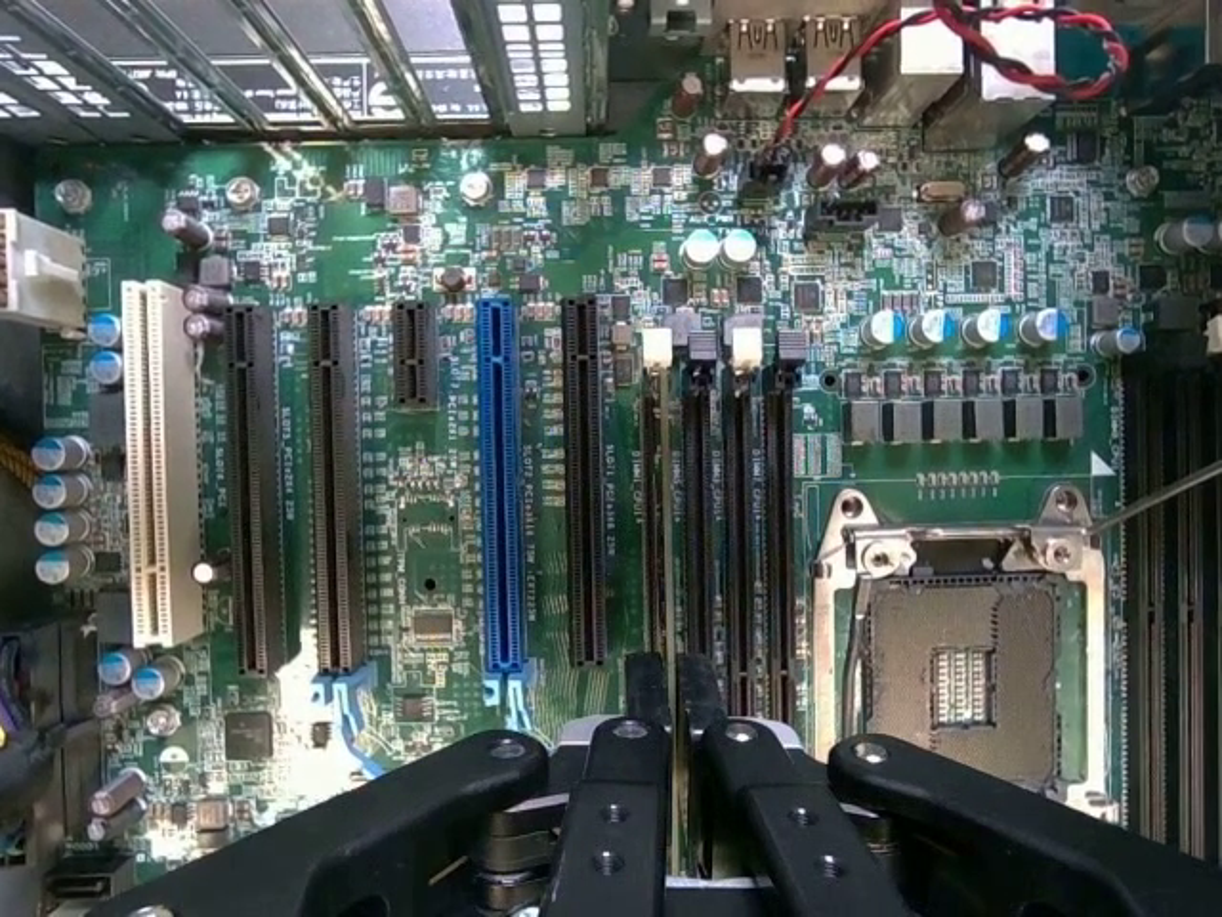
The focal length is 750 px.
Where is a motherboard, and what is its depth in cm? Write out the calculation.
Location: (455, 425)
Endpoints: (42, 505), (1123, 443)
Size in pixels = √((1123 - 42)² + (505 - 443)²) = 1083 px
Actual size ≈ 27.4 cm
Depth = focal length · actual size / size in pixels = 750 · 27.4 / 1083 = 19.0 cm
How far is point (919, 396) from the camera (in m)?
0.193
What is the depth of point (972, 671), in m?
0.194
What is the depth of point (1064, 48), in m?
0.183
